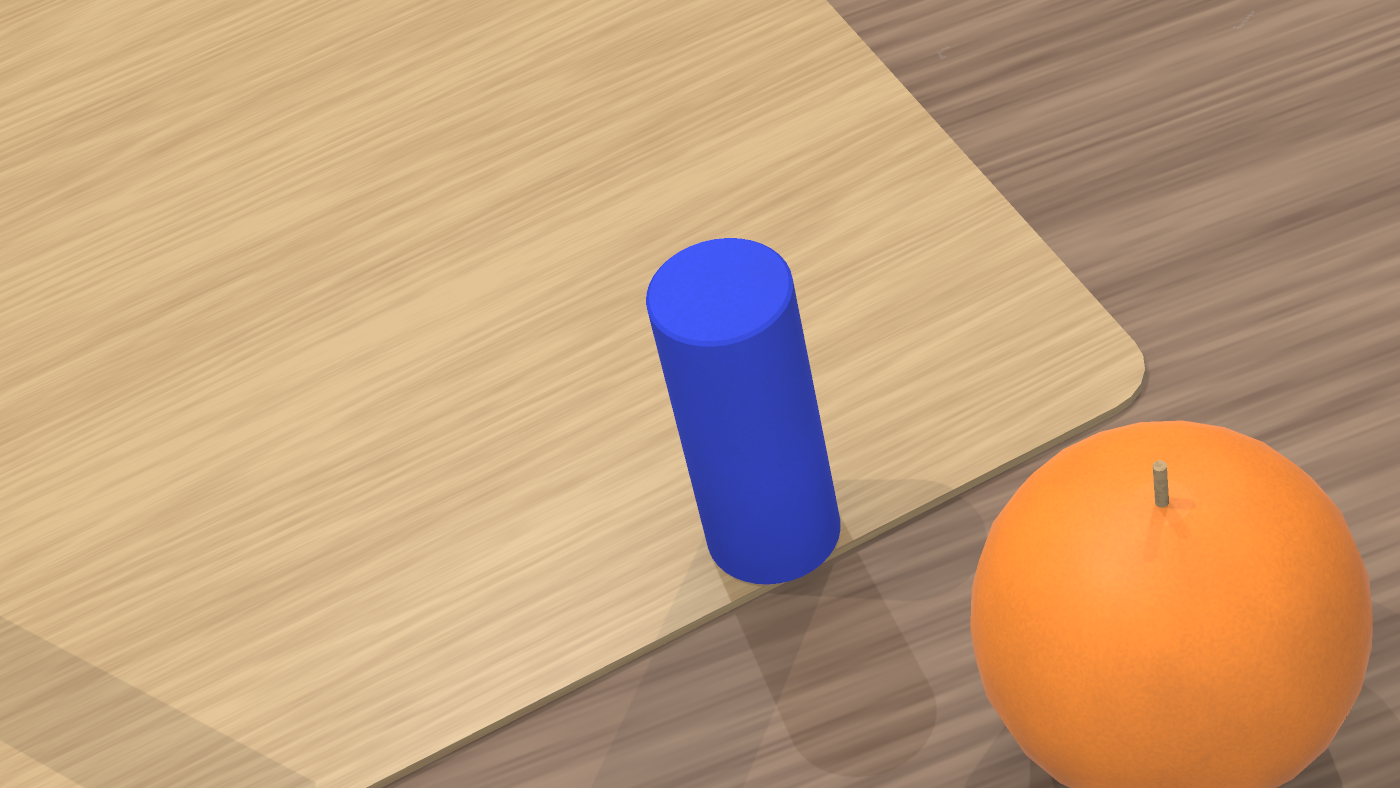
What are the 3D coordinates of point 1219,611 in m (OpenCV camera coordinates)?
(0.091, 0.038, 0.498)

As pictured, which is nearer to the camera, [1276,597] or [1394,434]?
[1276,597]

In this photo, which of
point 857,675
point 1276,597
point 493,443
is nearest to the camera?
point 1276,597

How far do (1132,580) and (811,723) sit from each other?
0.314ft

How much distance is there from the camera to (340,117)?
2.352ft

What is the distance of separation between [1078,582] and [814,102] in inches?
8.56

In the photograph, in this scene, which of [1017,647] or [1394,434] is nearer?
[1017,647]

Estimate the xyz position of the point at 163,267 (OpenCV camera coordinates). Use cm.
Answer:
(-13.1, -3.1, 69.0)

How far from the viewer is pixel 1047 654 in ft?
1.667

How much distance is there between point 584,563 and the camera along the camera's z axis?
1.992 ft

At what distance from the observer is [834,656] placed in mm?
583

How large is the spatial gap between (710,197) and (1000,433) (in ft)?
0.344

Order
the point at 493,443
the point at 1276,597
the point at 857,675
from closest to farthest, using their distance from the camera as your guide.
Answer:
1. the point at 1276,597
2. the point at 857,675
3. the point at 493,443

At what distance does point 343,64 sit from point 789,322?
225 mm

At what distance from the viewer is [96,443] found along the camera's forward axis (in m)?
0.654

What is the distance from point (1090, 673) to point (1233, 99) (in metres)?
0.215

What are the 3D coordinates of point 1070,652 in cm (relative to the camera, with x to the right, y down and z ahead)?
(6.6, 4.6, 50.5)

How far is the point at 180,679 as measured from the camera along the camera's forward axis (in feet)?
1.981

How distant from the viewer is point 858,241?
658 millimetres

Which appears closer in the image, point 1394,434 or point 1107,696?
point 1107,696

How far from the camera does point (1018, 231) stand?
2.139 feet

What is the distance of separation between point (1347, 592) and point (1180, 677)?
0.038 metres

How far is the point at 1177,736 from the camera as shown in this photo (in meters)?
0.502
